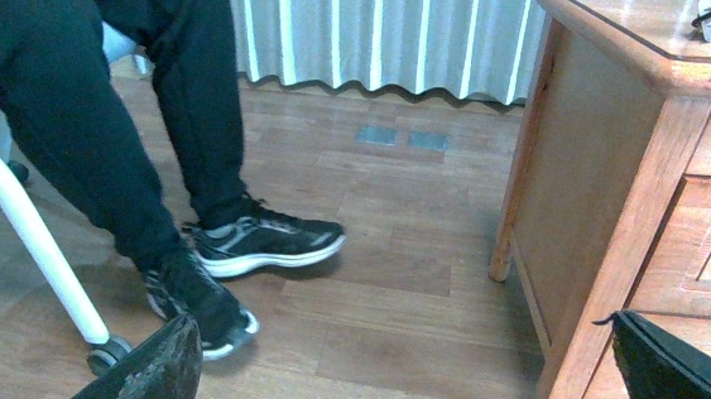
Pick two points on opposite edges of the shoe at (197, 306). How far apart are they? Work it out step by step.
Physical size: about 18.1 cm
Opposite edges: (159, 266), (237, 349)
Size in pixels = sqrt((237 - 159)^2 + (349 - 266)^2) = 114 px
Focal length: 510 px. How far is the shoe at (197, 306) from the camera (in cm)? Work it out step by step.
Depth = focal length * physical size / size in pixels = 510 * 18.1 / 114 = 81.0 cm
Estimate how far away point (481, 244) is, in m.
1.08
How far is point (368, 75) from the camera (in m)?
1.81
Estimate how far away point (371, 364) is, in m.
0.79
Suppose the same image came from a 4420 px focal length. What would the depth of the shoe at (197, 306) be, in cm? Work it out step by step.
Depth = focal length * physical size / size in pixels = 4420 * 18.1 / 114 = 701.8 cm
